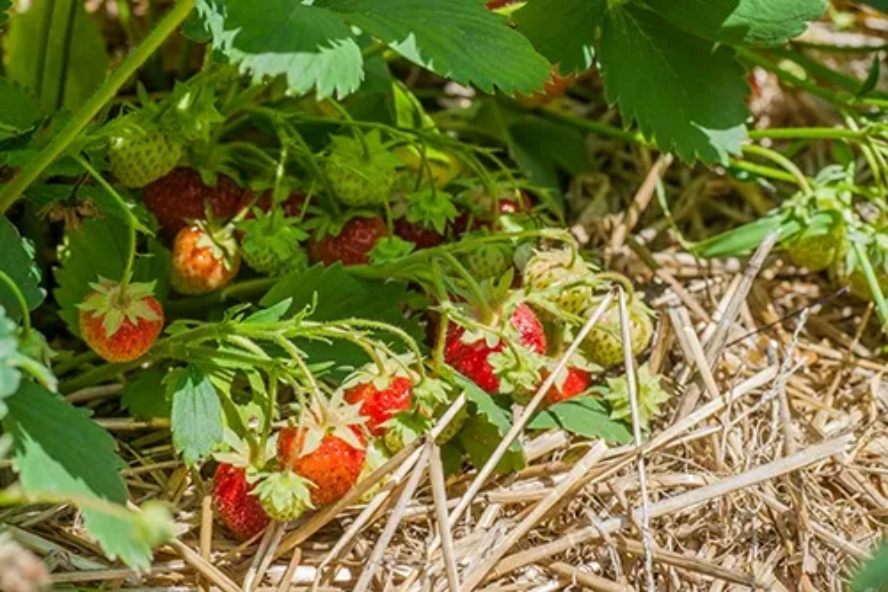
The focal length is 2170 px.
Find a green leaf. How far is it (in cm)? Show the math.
Pixel: (105, 264)
Endpoints: (54, 290), (160, 246)
Span in pixels = √((160 - 54)² + (290 - 246)²) = 115 px
Real span ≈ 4.2 cm
Distance from the camera = focal length × real span / span in pixels = 2170 × 4.2 / 115 = 79.3 cm
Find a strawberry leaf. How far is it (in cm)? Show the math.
Pixel: (583, 420)
Endpoints: (537, 413), (631, 432)
Span in pixels = √((631 - 537)² + (432 - 413)²) = 96 px
Real span ≈ 3.5 cm
Distance from the camera = focal length × real span / span in pixels = 2170 × 3.5 / 96 = 79.1 cm
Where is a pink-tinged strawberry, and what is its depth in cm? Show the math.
Pixel: (325, 450)
Endpoints: (320, 505), (331, 402)
Span in pixels = √((331 - 320)² + (505 - 402)²) = 104 px
Real span ≈ 3.5 cm
Distance from the camera = focal length × real span / span in pixels = 2170 × 3.5 / 104 = 73.0 cm
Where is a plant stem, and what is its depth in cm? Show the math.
Pixel: (126, 216)
Endpoints: (79, 155), (132, 276)
Span in pixels = √((132 - 79)² + (276 - 155)²) = 132 px
Real span ≈ 4.5 cm
Distance from the camera = focal length × real span / span in pixels = 2170 × 4.5 / 132 = 74.0 cm
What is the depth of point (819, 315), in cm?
92.3
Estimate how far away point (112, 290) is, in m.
0.749
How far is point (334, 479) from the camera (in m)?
0.740
